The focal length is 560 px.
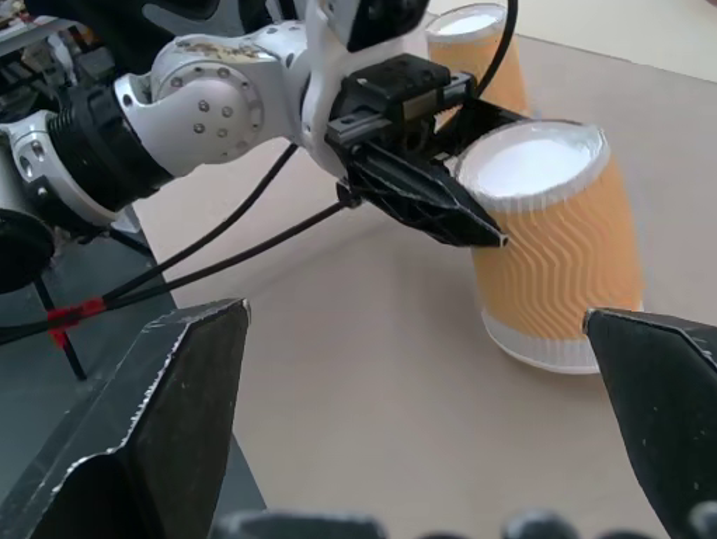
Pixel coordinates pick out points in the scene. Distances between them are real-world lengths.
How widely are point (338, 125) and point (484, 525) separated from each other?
0.589 feet

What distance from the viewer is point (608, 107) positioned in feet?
1.30

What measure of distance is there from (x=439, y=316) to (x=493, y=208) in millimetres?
89

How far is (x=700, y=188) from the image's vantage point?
0.31 meters

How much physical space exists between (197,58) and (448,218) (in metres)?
0.15

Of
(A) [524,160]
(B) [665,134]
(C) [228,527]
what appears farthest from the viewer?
(B) [665,134]

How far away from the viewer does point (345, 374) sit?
0.28 metres

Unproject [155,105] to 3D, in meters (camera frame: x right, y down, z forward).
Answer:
(-0.102, -0.082, 0.285)

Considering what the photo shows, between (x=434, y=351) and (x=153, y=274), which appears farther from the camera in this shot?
(x=153, y=274)

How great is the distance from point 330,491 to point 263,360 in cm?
9.2

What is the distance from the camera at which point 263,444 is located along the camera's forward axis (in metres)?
0.26

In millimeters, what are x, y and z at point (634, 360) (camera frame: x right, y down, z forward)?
(43, 14, 85)

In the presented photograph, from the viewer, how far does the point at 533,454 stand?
21.9 cm

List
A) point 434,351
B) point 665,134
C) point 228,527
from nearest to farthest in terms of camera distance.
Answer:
point 228,527 < point 434,351 < point 665,134

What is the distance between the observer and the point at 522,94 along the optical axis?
0.39m

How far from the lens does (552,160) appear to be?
21.5cm

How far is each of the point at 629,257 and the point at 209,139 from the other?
21.1 centimetres

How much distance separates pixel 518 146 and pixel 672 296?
10.7 cm

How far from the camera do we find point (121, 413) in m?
0.06

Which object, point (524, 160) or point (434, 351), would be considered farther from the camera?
point (434, 351)

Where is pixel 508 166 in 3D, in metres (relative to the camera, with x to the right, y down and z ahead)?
(0.060, -0.041, 0.221)

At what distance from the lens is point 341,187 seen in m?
0.30

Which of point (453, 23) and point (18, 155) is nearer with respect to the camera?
point (18, 155)
